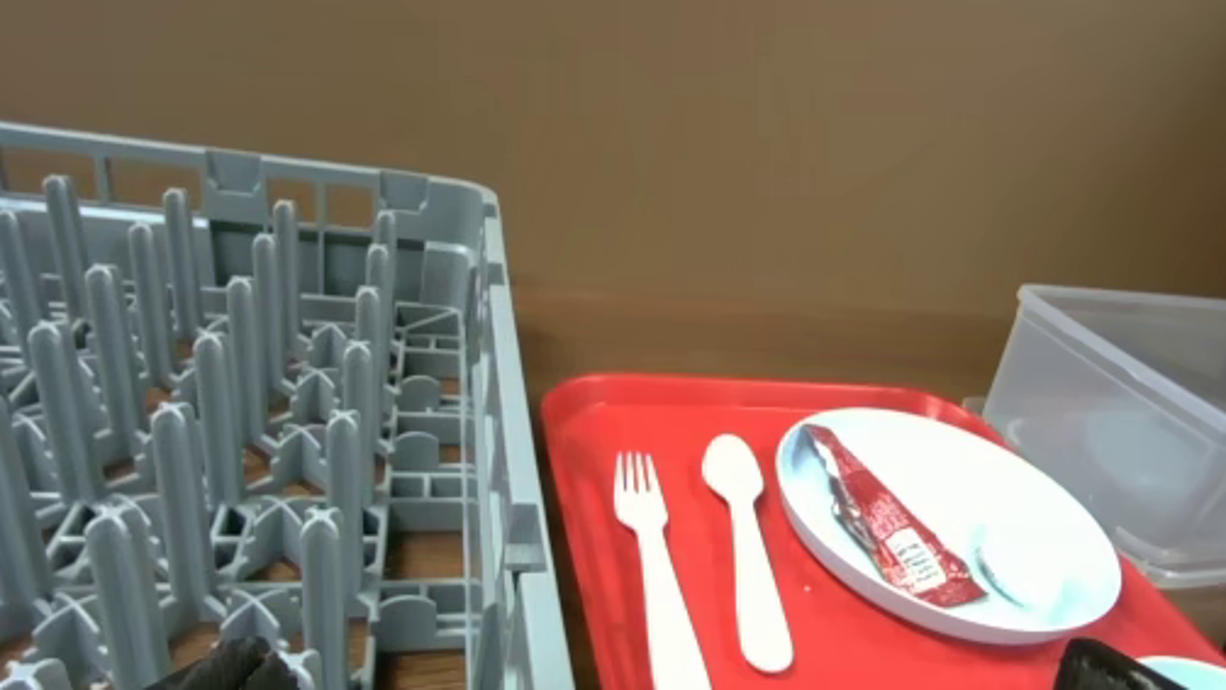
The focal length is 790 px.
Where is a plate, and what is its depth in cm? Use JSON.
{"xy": [973, 491], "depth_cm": 46.4}
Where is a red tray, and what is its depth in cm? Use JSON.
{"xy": [871, 661], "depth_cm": 34.0}
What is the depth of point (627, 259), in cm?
63.8
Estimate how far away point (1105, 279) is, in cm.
79.0
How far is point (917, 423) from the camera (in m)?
0.500
